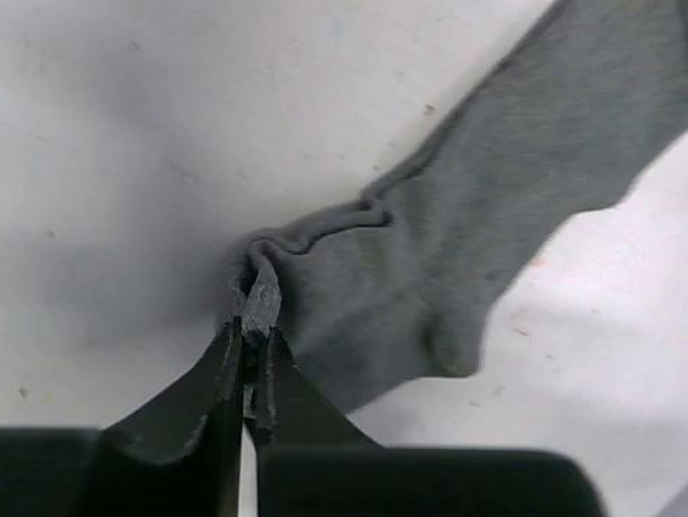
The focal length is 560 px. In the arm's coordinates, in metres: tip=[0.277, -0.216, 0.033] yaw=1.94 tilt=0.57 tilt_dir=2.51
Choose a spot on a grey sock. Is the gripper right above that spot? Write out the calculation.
Grey sock: pixel (382, 285)
Going straight down, the gripper lands at: (219, 292)
Offset right in the picture ≈ 0.053 m
Offset up in the picture ≈ -0.008 m
Picture right, in the arm's axes = (cos(yaw), sin(yaw)) = (cos(1.94), sin(1.94)) = (-0.361, 0.933)
Picture up, in the arm's axes = (-sin(yaw), cos(yaw)) = (-0.933, -0.361)
Move = offset right × picture right + offset up × picture up = 0.053 × (-0.361, 0.933) + (-0.008) × (-0.933, -0.361) = (-0.012, 0.052) m
New position = tip + move = (0.277, -0.216) + (-0.012, 0.052) = (0.265, -0.164) m
Length of the move = √((-0.012)² + 0.052²) = 0.053 m
Lined up (within 0.02 m)? 0.053 ≥ 0.02, so no
